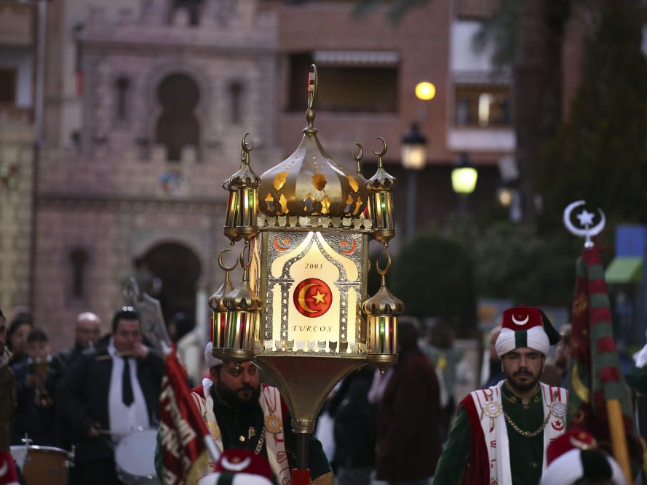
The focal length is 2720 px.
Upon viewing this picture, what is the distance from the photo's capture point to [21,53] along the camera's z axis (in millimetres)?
76175

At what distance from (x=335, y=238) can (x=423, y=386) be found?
8.99 meters

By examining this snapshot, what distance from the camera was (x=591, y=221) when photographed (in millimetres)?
10863

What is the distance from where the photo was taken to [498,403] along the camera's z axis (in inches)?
472

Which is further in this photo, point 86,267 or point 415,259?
point 86,267

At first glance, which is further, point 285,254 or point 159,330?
point 159,330

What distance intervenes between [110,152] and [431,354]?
136 ft

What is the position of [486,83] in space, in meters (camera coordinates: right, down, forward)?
(4.71, -4.59, 78.67)

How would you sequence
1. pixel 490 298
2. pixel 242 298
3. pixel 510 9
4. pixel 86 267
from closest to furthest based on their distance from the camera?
pixel 242 298 → pixel 490 298 → pixel 510 9 → pixel 86 267

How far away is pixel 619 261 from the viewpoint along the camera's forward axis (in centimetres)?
3509

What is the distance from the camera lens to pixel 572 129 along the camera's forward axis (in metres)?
45.8

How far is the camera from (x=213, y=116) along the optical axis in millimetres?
77619

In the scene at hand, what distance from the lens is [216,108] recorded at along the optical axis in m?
77.7

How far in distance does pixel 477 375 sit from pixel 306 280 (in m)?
26.7

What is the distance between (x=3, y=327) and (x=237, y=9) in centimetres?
6154

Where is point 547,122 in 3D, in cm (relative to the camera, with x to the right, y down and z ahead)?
(390, -209, 4730)

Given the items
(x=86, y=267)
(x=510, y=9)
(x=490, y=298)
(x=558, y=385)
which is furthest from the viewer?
(x=86, y=267)

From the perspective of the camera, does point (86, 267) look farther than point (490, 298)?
Yes

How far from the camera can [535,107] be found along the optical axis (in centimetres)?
4550

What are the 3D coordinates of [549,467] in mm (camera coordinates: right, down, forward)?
(767, 764, 9249)

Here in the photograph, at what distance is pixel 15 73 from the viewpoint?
7629 centimetres

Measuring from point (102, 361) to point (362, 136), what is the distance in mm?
60255

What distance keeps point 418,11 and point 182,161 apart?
9591 mm
